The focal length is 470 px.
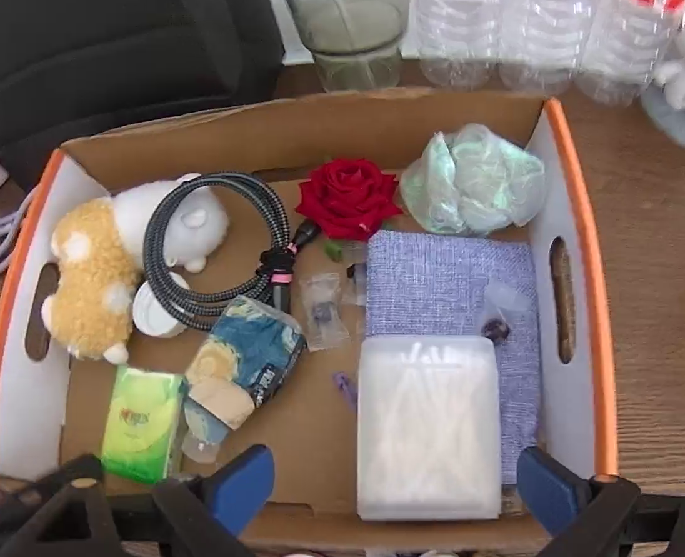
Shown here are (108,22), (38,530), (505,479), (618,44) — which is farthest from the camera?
(618,44)

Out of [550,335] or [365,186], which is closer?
[550,335]

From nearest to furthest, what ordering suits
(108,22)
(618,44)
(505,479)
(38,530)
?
(38,530), (505,479), (108,22), (618,44)

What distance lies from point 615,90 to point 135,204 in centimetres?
35.7

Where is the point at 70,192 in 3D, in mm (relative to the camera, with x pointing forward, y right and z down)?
(295, -199, -68)

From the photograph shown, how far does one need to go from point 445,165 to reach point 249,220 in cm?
13.1

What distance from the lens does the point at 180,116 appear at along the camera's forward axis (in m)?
0.268

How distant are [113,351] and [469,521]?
0.219 m

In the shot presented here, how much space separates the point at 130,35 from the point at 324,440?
263mm

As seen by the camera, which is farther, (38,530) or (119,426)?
(119,426)

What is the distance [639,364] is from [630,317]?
30mm

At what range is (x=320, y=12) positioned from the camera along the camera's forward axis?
0.260 metres

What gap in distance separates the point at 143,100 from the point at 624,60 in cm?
34.1

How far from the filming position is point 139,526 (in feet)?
0.244

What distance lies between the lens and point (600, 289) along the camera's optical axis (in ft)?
0.591

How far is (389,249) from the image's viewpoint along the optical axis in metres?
0.259

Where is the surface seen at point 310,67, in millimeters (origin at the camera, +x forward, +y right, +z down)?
(368, -30, -181)

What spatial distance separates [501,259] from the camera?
25.6 cm

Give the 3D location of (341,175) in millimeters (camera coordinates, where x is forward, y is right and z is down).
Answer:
(270, -1, -60)

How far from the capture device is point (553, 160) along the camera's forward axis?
0.229m

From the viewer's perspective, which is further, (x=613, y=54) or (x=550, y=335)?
(x=613, y=54)

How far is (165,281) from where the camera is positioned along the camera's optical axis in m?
0.253

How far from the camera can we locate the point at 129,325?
0.877ft
